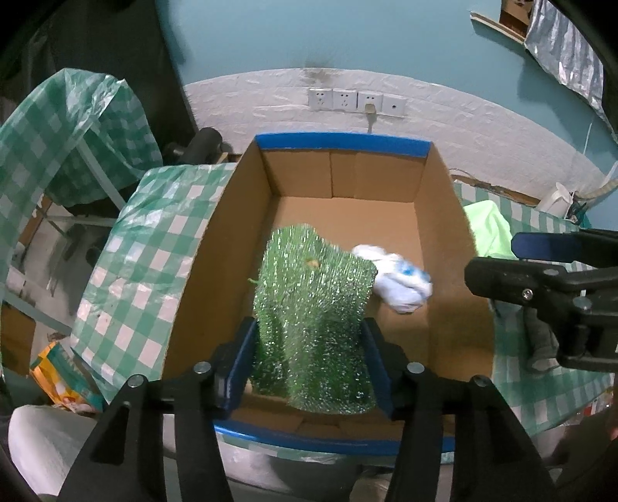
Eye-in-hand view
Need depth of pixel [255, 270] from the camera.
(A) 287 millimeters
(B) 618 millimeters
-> A
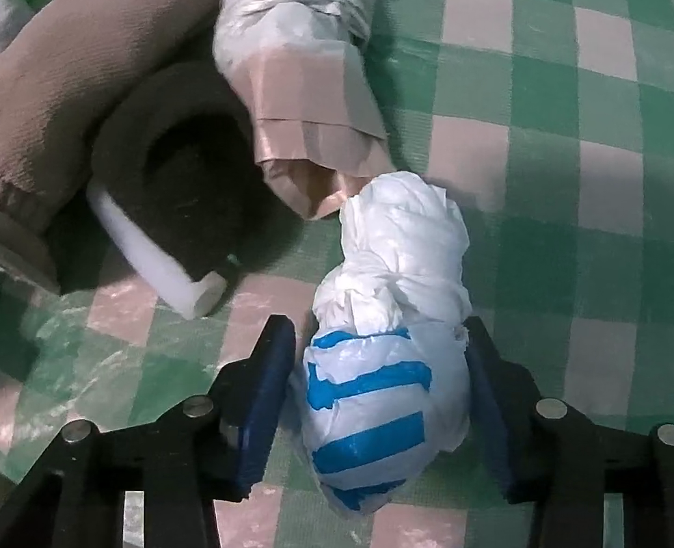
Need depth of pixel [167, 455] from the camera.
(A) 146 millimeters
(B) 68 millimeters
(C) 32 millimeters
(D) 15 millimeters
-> B
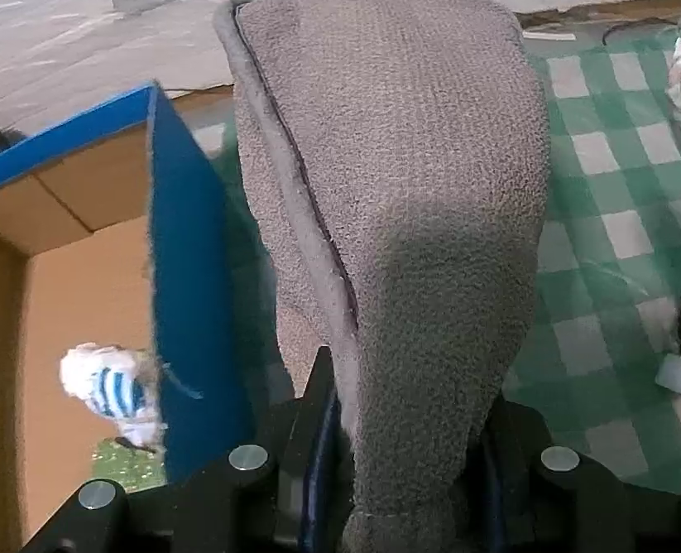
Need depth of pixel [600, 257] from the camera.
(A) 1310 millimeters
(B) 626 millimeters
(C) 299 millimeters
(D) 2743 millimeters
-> C
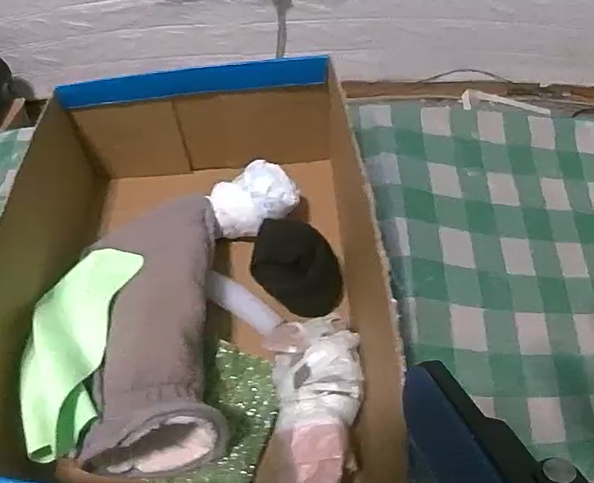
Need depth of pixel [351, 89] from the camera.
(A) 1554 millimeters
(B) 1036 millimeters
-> B
